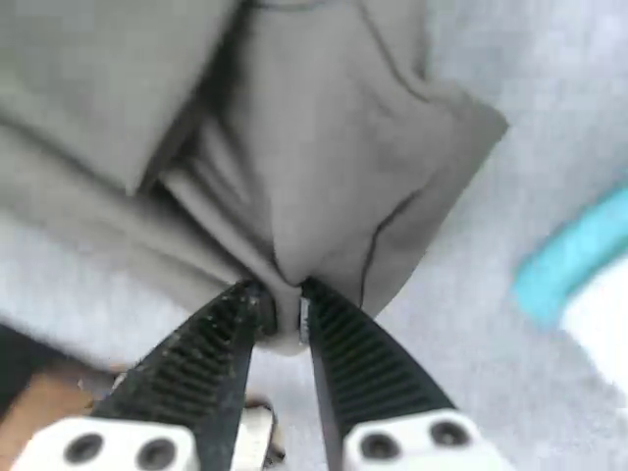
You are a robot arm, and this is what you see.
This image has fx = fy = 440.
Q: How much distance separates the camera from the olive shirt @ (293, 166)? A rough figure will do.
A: 14 centimeters
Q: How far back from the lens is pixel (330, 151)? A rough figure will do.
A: 14 centimeters
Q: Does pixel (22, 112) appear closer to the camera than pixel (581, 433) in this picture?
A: yep
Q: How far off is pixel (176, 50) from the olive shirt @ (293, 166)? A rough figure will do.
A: 5 centimeters
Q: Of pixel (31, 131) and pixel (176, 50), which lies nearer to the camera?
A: pixel (176, 50)
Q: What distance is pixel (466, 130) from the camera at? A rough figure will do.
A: 14 centimeters
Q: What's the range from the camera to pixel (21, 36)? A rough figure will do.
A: 14 centimeters
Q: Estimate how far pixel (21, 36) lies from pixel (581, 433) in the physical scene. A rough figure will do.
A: 32 centimeters
